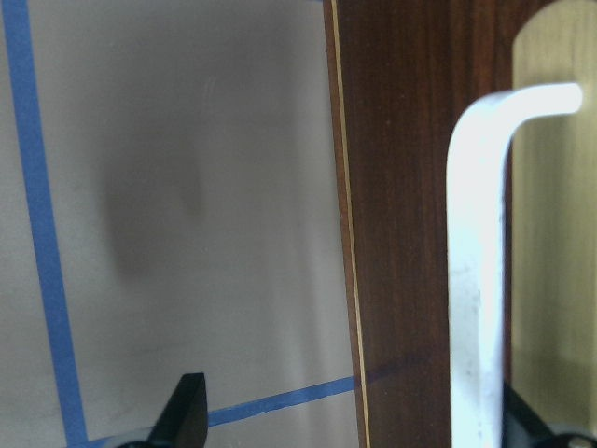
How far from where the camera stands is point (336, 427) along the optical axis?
0.946ft

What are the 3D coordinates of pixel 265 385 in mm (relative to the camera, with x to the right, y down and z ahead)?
(-22, 98, 265)

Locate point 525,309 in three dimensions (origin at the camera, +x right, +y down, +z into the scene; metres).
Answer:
(0.073, 0.027, 0.140)

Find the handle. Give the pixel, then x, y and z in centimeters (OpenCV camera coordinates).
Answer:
(477, 281), at (5.0, 1.6, 12.3)

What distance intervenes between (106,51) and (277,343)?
0.184 metres

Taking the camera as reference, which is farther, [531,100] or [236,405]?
[236,405]

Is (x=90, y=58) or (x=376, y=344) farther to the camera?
(x=376, y=344)

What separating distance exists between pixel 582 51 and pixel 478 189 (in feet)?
0.140

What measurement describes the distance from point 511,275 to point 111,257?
0.605ft

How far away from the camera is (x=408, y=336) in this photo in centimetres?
22.0

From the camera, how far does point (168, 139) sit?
224mm

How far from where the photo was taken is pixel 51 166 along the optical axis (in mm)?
206

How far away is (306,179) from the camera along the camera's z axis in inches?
10.07

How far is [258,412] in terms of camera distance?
10.44 inches

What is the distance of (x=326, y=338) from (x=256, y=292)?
0.058 meters

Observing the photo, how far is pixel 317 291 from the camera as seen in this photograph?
0.883 feet

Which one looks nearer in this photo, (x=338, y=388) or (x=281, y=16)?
(x=281, y=16)

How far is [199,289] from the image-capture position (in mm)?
241
